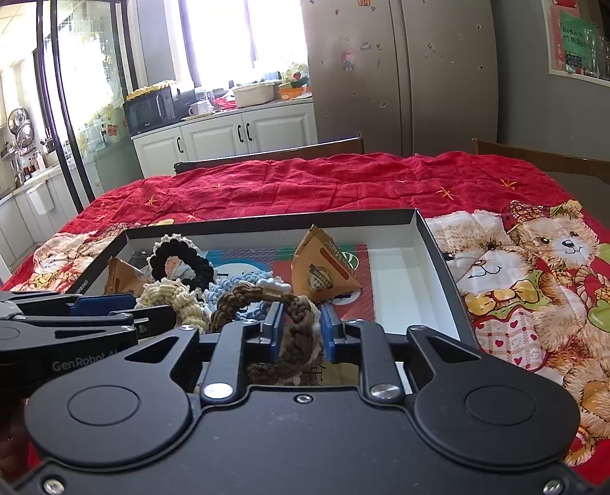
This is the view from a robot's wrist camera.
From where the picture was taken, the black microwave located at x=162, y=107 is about 1.597 m away.
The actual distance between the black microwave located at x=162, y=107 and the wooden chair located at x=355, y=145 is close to 1.641 m.
